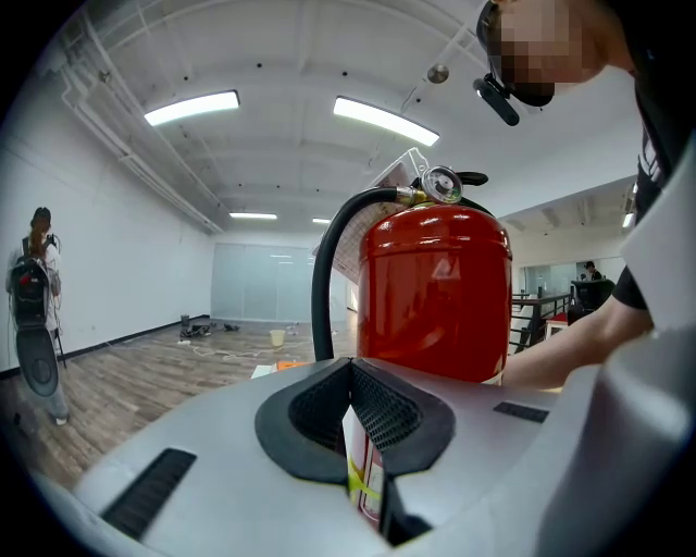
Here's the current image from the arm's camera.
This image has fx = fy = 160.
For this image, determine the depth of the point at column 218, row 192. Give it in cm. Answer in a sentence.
I'd say 348 cm.
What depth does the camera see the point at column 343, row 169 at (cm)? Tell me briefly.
Roughly 328 cm.
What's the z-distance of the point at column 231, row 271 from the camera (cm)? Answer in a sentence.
Its depth is about 429 cm.
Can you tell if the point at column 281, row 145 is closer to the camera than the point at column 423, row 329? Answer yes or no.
no
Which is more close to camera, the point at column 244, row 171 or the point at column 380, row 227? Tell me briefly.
The point at column 380, row 227, it seems.
